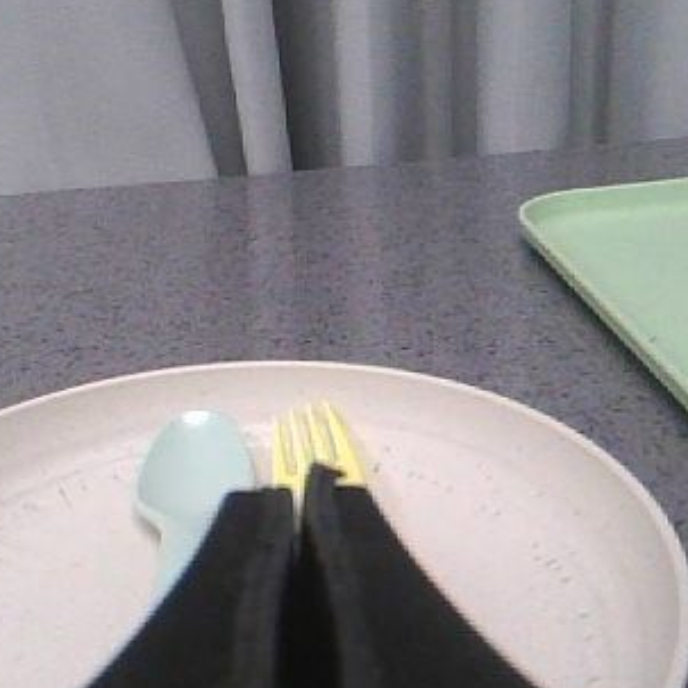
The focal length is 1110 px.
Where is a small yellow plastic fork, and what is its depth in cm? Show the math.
Location: (316, 441)
Edges: (272, 463), (353, 440)
Span in the image = √((353 - 272)² + (463 - 440)²) = 84 px
True span ≈ 2.4 cm
Distance from the camera = focal length · true span / span in the image = 1110 · 2.4 / 84 = 31.7 cm
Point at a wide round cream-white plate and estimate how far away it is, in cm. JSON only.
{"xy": [566, 514], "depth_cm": 27.0}
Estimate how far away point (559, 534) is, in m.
0.268
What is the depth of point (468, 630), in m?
0.088
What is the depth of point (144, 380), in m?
0.329
